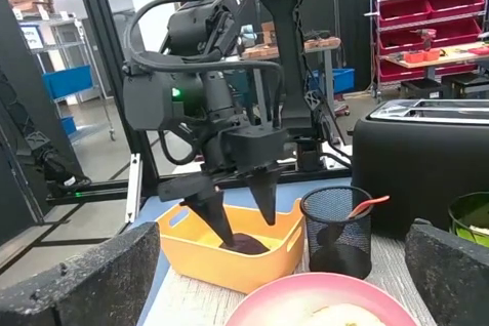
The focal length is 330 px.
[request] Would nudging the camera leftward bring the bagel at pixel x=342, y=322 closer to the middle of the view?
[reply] no
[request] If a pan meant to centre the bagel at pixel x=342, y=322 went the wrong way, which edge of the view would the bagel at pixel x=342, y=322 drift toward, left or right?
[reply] right
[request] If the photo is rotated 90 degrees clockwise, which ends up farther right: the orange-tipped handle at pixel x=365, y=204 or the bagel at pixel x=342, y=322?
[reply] the orange-tipped handle
